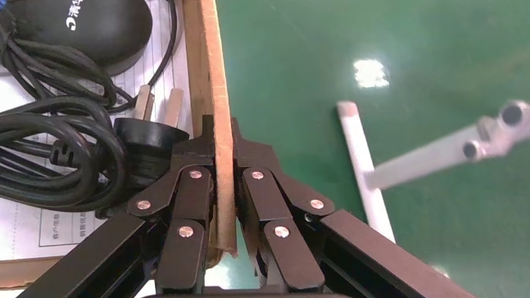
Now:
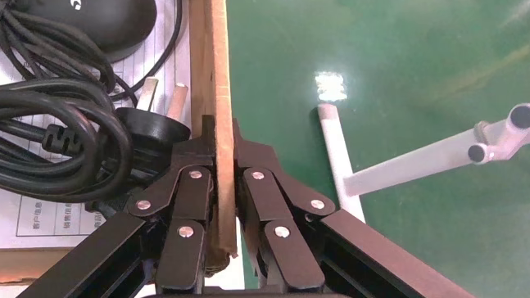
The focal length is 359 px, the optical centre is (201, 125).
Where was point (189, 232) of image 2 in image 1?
on the gripper
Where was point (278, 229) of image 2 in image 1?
on the gripper
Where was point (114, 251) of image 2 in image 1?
on the gripper
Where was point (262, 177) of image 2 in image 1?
on the gripper
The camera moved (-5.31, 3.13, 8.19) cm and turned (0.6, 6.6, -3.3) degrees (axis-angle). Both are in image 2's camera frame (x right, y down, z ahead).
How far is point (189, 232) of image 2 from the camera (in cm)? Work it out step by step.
Same point in image 1: it moves with the camera, so can't triangulate
Depth ≈ 8.8 cm
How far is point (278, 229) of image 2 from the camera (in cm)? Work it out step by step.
Same point in image 1: it moves with the camera, so can't triangulate
Depth ≈ 8.8 cm
